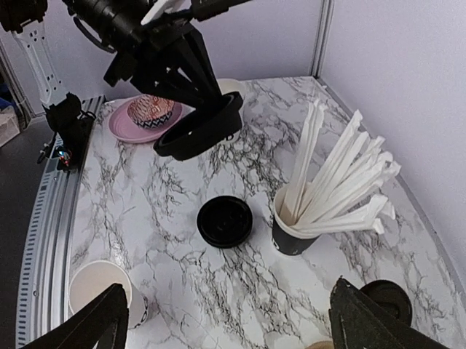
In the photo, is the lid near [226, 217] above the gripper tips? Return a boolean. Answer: True.
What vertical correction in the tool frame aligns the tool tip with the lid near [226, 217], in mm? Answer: Down 154 mm.
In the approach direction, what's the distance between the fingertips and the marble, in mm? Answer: Approx. 172 mm.
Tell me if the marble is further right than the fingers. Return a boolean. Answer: True
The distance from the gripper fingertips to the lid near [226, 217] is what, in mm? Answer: Approx. 310 mm.
